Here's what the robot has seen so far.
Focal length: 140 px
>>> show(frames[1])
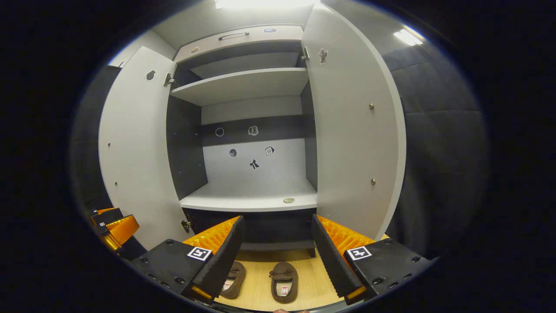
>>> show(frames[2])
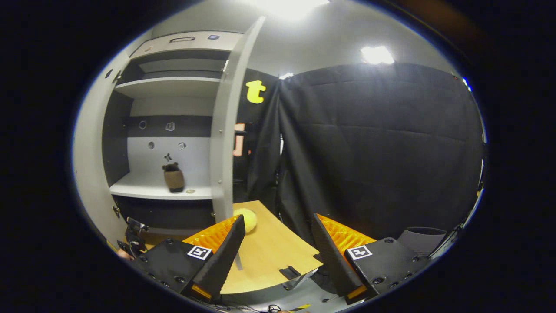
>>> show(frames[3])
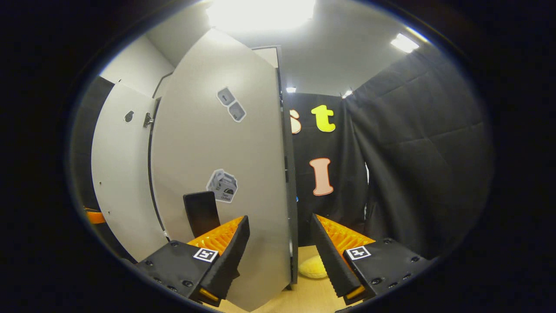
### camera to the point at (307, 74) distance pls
That's 113.5 cm.

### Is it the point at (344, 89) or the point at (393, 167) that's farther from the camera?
Farther: the point at (344, 89)

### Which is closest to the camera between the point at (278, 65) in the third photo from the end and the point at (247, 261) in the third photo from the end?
The point at (247, 261) in the third photo from the end is in front.

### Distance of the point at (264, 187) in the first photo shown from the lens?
55.9 cm or so.

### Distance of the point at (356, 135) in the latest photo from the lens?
It's roughly 104.1 cm from the lens.

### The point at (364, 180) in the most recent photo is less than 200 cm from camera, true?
yes

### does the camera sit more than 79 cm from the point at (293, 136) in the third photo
yes

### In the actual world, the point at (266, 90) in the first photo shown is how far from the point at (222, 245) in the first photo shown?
About 58.6 cm.

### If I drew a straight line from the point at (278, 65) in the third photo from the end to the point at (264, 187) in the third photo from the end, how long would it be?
63.2 cm or so.

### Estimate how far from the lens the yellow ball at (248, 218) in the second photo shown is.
Roughly 67.8 cm from the viewpoint.

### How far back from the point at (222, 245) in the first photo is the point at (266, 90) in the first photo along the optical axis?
Estimated 42.9 cm.

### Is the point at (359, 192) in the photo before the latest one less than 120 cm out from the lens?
yes

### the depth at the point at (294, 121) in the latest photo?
Looks like 104.8 cm.

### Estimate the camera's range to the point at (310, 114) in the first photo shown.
Approximately 45.3 cm.

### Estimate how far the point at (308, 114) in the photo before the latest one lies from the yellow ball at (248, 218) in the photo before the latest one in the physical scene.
Estimated: 93.1 cm.

